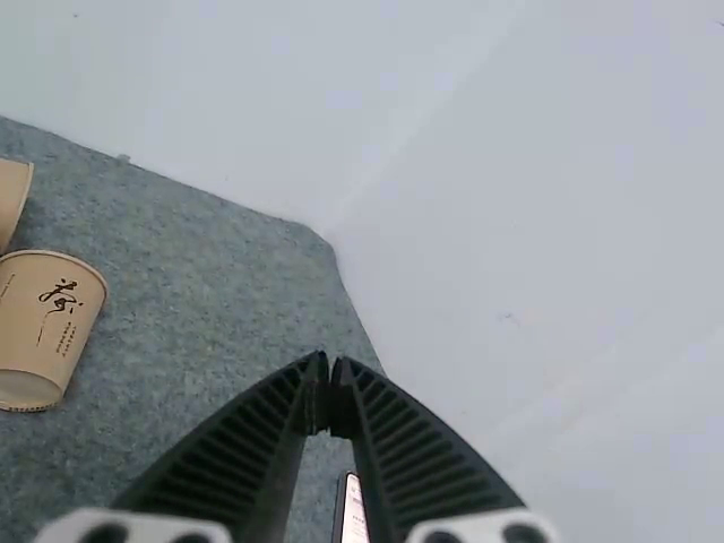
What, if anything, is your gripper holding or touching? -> Nothing, it appears empty.
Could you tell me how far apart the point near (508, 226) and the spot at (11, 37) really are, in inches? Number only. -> 21.9
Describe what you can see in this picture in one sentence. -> A black ribbed gripper is over a grey felt-like surface with two tan paper cups at the left, a phone-like object with a lit screen partly hidden behind the gripper, and plain white surfaces beyond.
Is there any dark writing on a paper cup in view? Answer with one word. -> Yes
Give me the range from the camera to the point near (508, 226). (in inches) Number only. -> 24.5
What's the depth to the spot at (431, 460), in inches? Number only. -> 3.6
